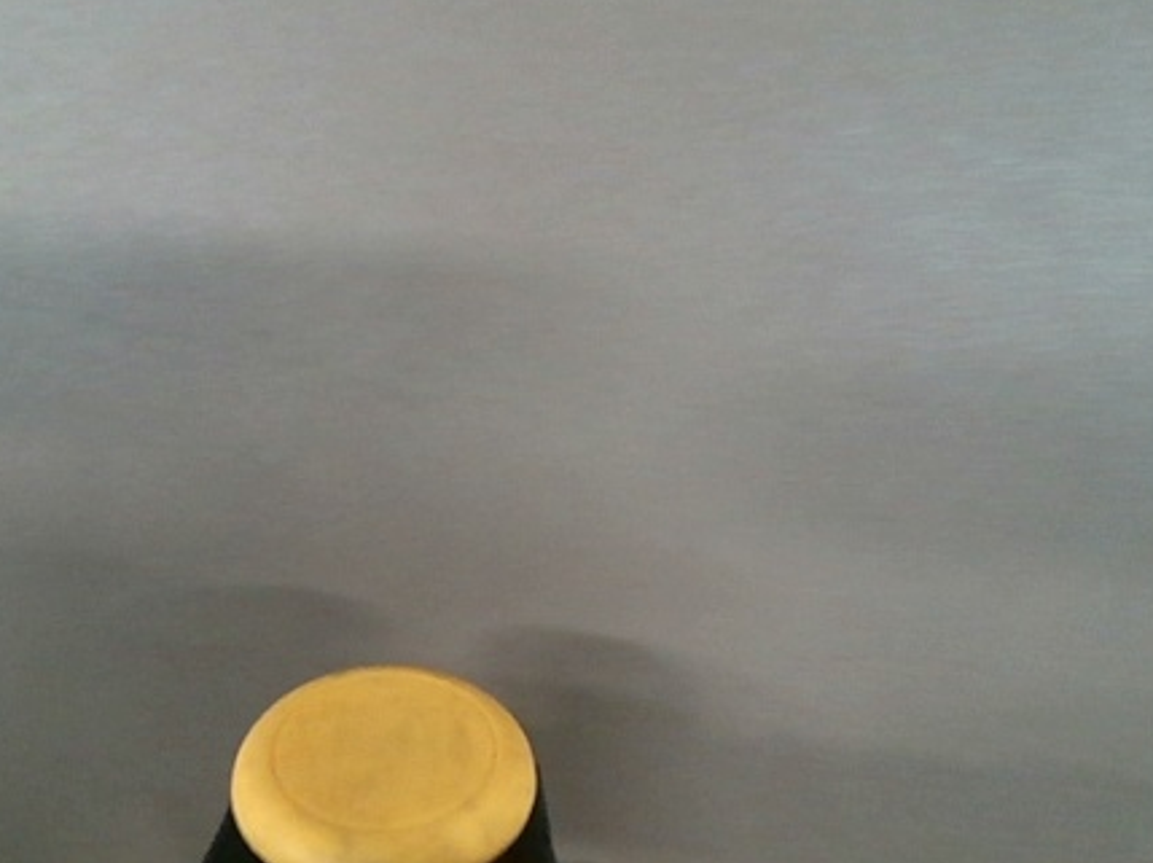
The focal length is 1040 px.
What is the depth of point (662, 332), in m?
0.164
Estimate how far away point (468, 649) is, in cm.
17.6
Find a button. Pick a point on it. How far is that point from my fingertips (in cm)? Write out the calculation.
Where the fingertips would meet: at (392, 818), depth ≈ 16.4 cm
Button: at (382, 791), depth ≈ 12.7 cm
Forward = object depth - fingertip depth = 12.7 - 16.4 = -3.7 cm
Right of the fingertips ≈ 0.1 cm
Down from the fingertips ≈ -1.7 cm
Distance = √(forward² + right² + down²) = √((-3.7)² + 0.1² + (-1.7)²) = 4.1 cm
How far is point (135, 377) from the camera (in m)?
0.178
